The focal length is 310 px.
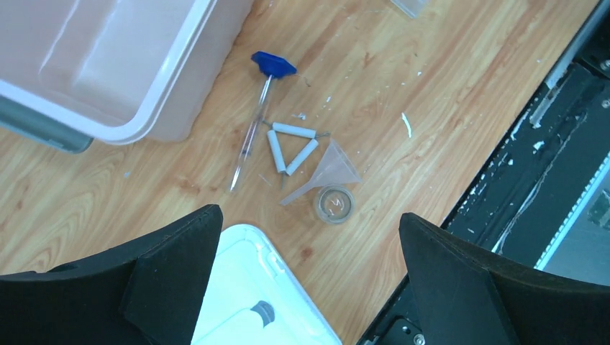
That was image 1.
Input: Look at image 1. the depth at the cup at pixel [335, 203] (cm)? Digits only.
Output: 38.8
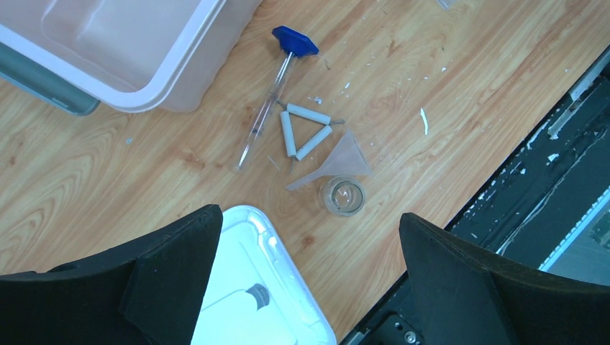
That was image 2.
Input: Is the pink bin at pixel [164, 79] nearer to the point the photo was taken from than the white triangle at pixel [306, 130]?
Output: Yep.
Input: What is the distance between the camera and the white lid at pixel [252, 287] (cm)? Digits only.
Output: 37.1
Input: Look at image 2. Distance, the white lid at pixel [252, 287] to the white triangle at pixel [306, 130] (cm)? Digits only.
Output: 20.1
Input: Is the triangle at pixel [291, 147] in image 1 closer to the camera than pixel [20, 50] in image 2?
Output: Nope.
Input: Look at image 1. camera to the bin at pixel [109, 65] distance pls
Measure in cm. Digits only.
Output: 39.6
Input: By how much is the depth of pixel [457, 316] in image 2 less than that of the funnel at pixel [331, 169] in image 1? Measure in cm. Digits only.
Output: 29.5
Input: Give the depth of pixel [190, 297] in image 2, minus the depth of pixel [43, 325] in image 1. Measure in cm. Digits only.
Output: 5.9
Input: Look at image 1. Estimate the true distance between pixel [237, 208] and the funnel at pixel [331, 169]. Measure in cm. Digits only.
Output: 12.7
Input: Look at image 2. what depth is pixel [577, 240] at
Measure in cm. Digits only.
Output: 39.3
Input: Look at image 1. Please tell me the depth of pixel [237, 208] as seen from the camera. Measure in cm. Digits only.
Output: 38.8
